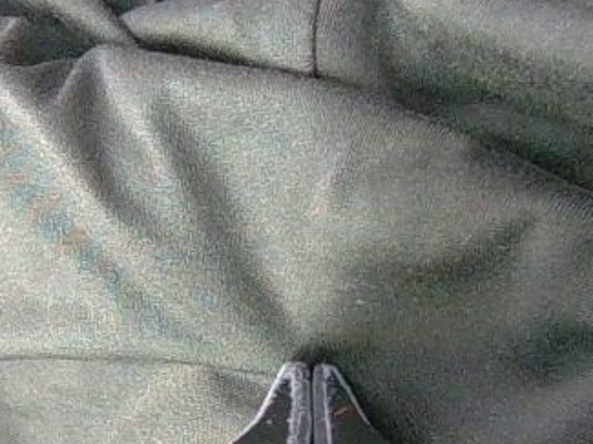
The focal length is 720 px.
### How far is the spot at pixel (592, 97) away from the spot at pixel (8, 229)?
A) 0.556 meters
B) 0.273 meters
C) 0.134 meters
C

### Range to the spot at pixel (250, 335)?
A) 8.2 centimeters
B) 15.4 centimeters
B

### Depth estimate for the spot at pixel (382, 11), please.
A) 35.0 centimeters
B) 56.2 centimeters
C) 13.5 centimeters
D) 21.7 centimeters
C

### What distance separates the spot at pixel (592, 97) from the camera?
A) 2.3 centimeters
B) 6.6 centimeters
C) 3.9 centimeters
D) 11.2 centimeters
D

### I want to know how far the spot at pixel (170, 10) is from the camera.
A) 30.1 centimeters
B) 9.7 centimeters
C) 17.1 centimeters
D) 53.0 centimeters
C

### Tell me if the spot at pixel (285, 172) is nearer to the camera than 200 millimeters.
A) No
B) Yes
B

